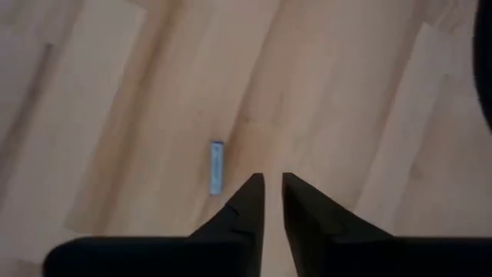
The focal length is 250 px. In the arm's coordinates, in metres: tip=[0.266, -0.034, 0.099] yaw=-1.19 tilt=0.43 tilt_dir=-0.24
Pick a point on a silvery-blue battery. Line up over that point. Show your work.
Silvery-blue battery: at (217, 167)
Going straight down, the gripper lands at: (229, 163)
Gap right in the picture ≈ -0.011 m
Gap up in the picture ≈ -0.002 m
Picture right, in the arm's axes = (cos(yaw), sin(yaw)) = (cos(-1.19), sin(-1.19)) = (0.372, -0.928)
Picture up, in the arm's axes = (-sin(yaw), cos(yaw)) = (0.928, 0.372)
Move = gap right · picture right + gap up · picture up = -0.011 · (0.372, -0.928) + (-0.002) · (0.928, 0.372) = (-0.006, 0.009) m
Target = tip + move = (0.266, -0.034) + (-0.006, 0.009) = (0.260, -0.025) m
Distance to move = √((-0.006)² + 0.009²) = 0.011 m
Already lined up (within 0.02 m)? 0.011 < 0.02, so yes
